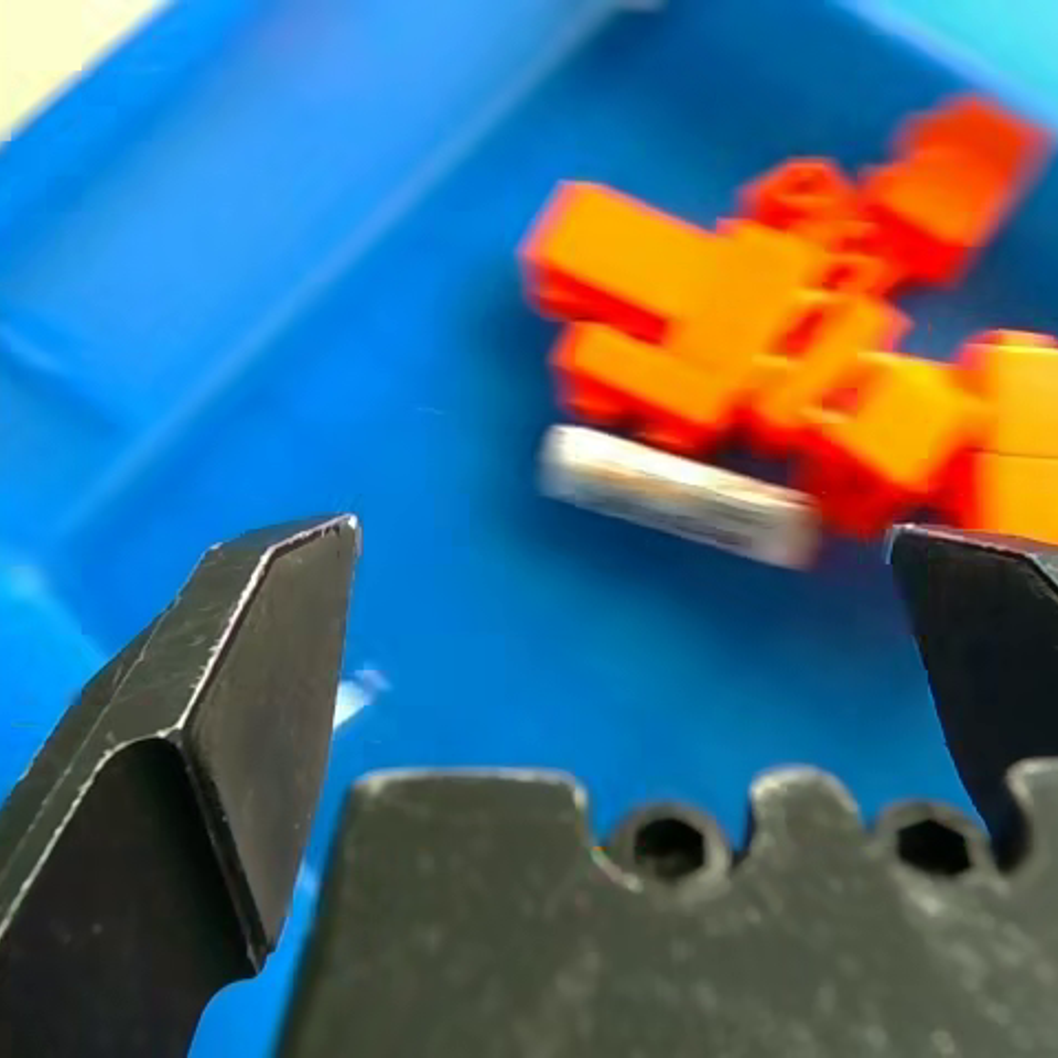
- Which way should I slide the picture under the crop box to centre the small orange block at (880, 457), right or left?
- left
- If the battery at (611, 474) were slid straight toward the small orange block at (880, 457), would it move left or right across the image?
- right
